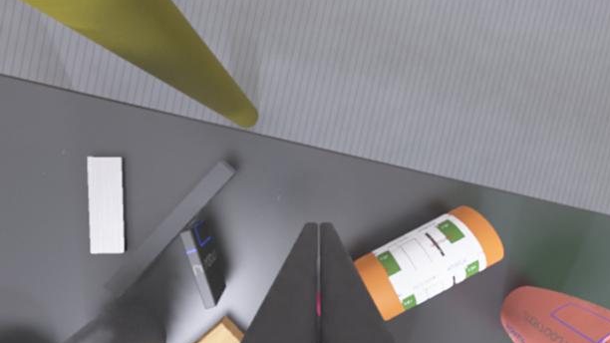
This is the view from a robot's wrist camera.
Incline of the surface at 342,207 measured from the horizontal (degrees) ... 0
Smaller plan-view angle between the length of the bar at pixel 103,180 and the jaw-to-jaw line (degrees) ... 90
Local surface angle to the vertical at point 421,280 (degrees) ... 85
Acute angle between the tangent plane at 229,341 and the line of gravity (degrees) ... 89
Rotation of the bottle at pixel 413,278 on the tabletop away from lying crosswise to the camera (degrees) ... 26
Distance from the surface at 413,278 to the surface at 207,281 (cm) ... 14.4
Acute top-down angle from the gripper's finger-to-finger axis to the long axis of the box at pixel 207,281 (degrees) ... 73
